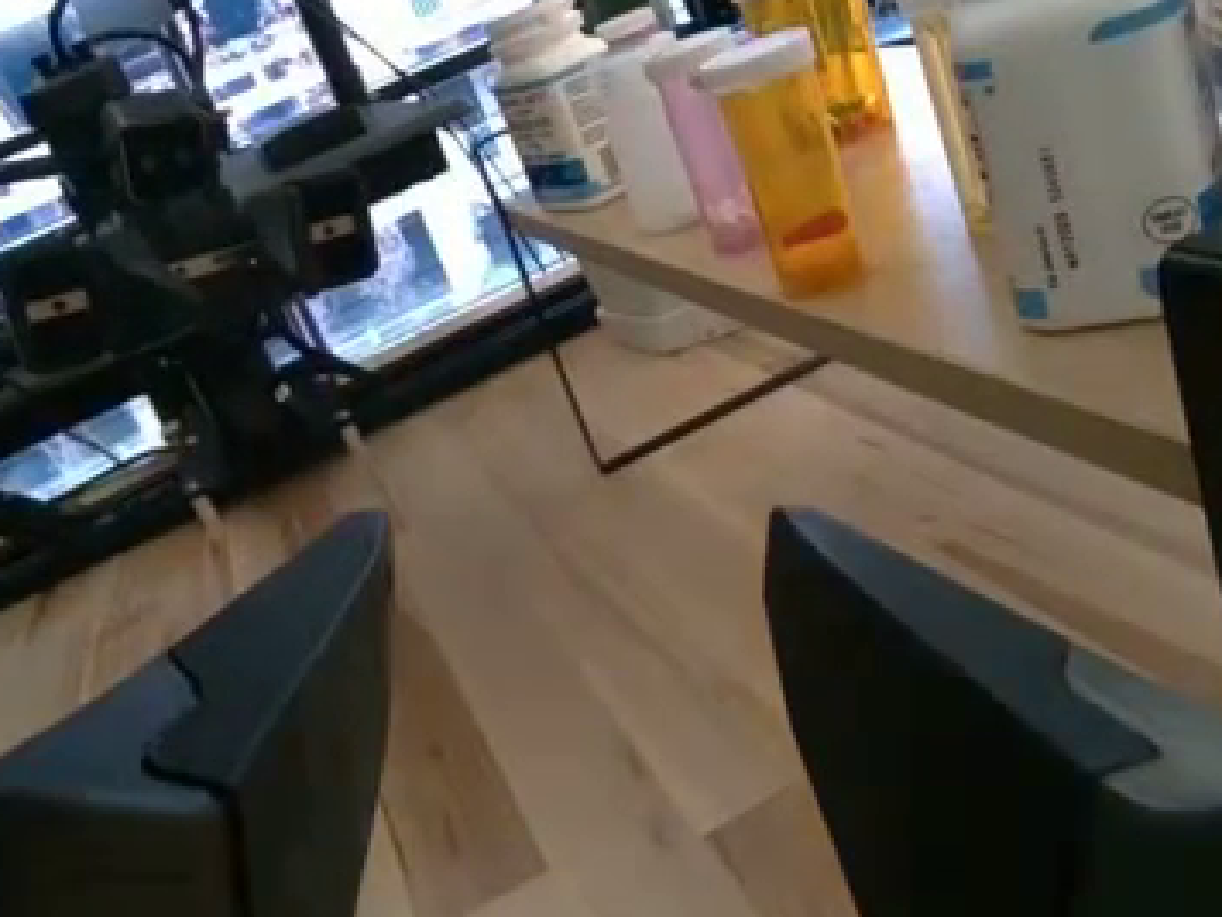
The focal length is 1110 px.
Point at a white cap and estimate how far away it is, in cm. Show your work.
Location: (770, 56)
Opposite edges: (703, 80), (810, 44)
Apparent size = sqrt((810 - 703)^2 + (80 - 44)^2) = 113 px
True size: about 2.6 cm
Depth = focal length * true size / apparent size = 1110 * 2.6 / 113 = 25.5 cm
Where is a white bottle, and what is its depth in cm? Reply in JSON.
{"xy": [1082, 87], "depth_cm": 18.4}
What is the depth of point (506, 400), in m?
0.724
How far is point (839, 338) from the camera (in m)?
0.258
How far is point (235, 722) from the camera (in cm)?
6.4
